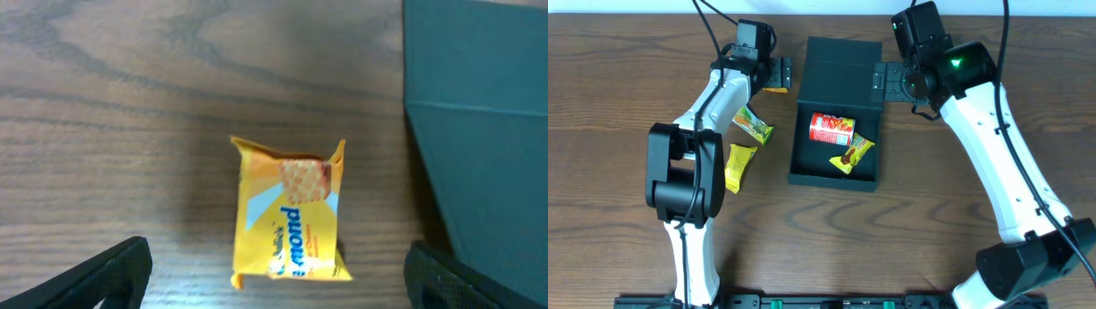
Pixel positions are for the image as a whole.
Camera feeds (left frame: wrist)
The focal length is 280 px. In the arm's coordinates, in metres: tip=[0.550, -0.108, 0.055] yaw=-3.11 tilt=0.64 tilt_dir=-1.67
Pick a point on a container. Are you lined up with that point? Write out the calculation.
Container: at (479, 173)
Going straight down, the gripper lands at: (267, 240)
Gap right in the picture ~ 0.116 m
Gap up in the picture ~ 0.034 m
Picture right, in the arm's axes = (cos(yaw), sin(yaw)) = (cos(-3.11), sin(-3.11)) = (-1.000, -0.032)
Picture up, in the arm's axes = (-sin(yaw), cos(yaw)) = (0.032, -1.000)
Move = gap right * picture right + gap up * picture up = 0.116 * (-1.000, -0.032) + 0.034 * (0.032, -1.000) = (-0.115, -0.038) m
Target = tip + move = (0.550, -0.108) + (-0.115, -0.038) = (0.435, -0.146) m
Distance to move = sqrt((-0.115)**2 + (-0.038)**2) = 0.121 m
Lined up (within 0.02 m)? 0.121 >= 0.02, so no
